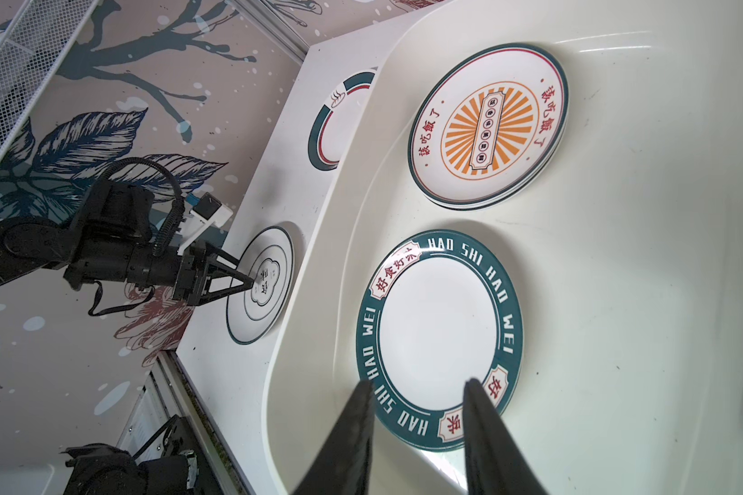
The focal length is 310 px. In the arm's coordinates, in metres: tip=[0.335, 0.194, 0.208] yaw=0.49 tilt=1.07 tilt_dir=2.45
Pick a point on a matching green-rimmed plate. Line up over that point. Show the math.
Matching green-rimmed plate: pixel (438, 326)
Spot straight below the gripper: (555, 388)
Offset right in the image ~ -0.096 m
Offset up in the image ~ 0.051 m
Image right, in the arm's axes = (cos(yaw), sin(yaw)) = (cos(0.49), sin(0.49)) = (0.882, 0.471)
Image up, in the arm's axes = (-sin(yaw), cos(yaw)) = (-0.471, 0.882)
Move = offset right * image right + offset up * image up = -0.096 * (0.882, 0.471) + 0.051 * (-0.471, 0.882) = (-0.109, 0.000) m
Target = tip + move = (0.335, 0.194) + (-0.109, 0.000) = (0.226, 0.194) m
Distance to move = sqrt((-0.109)**2 + 0.000**2) = 0.109 m
Already lined up (within 0.02 m)? 0.109 >= 0.02, so no
